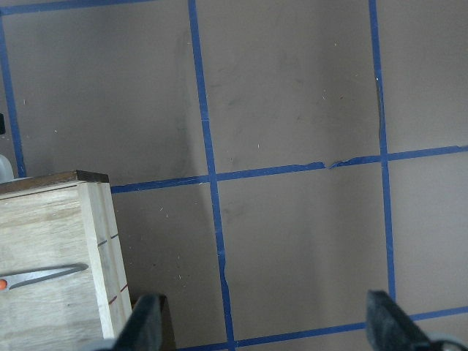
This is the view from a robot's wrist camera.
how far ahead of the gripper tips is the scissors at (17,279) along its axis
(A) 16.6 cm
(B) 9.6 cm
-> A
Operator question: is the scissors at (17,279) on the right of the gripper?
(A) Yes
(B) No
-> B
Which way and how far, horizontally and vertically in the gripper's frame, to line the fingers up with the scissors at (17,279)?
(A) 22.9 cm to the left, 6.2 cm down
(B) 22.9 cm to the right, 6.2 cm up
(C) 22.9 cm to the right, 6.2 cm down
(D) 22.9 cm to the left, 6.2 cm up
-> A
